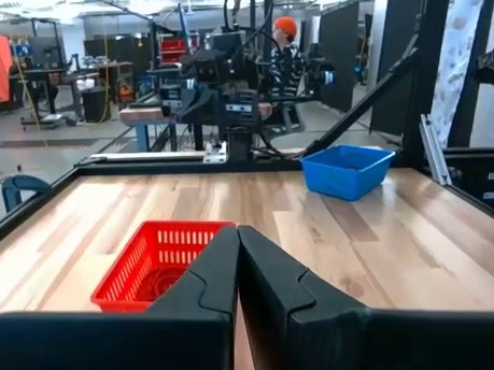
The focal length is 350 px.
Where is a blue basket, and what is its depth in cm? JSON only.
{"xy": [360, 173], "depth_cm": 55.8}
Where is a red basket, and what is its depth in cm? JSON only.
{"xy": [166, 244], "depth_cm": 42.0}
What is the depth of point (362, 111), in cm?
69.9
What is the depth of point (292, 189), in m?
0.65
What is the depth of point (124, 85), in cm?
514.4
